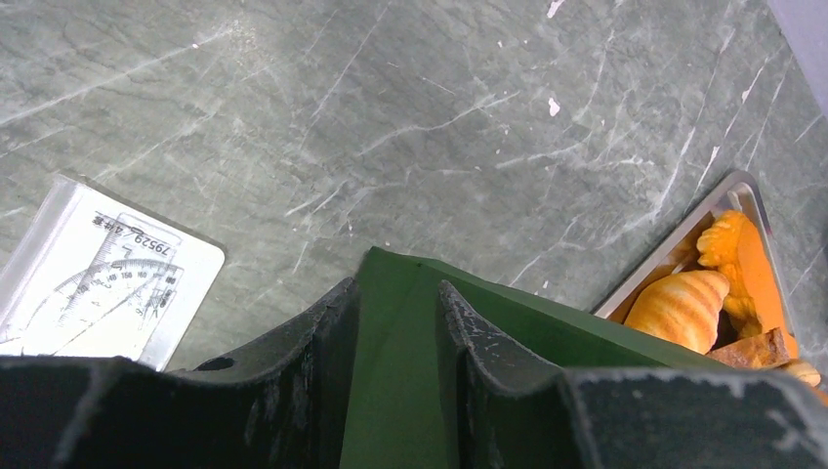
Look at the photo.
Along the approach direction, how far must the gripper still advance to reach the croissant located at (674, 313)?
(1) 2.8 centimetres
(2) 5.0 centimetres
(3) 1.6 centimetres
(4) 9.0 centimetres
Answer: (4)
left or right to line up w/ the croissant located at (674, 313)?
(1) right
(2) left
Answer: (1)
